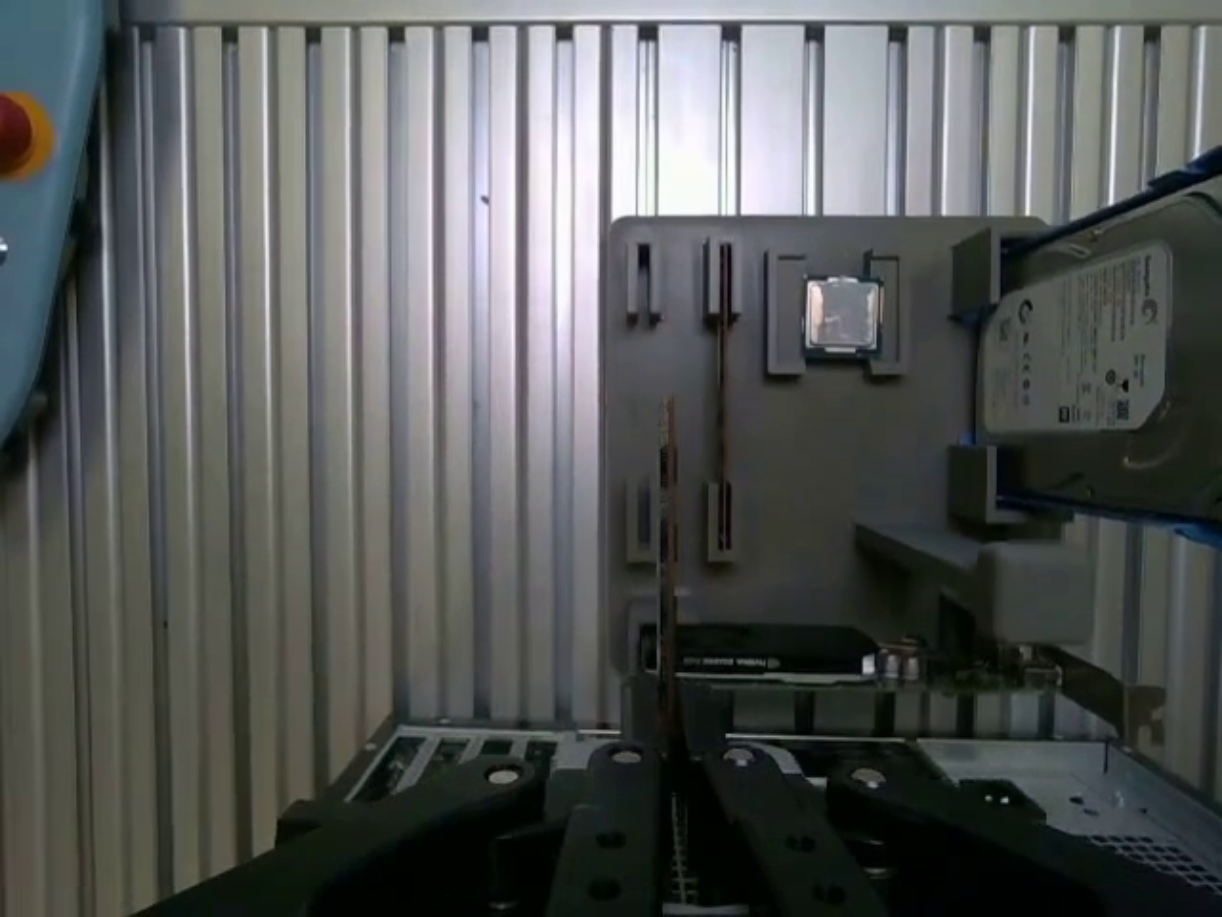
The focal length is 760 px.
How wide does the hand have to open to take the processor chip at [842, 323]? approx. 35 mm
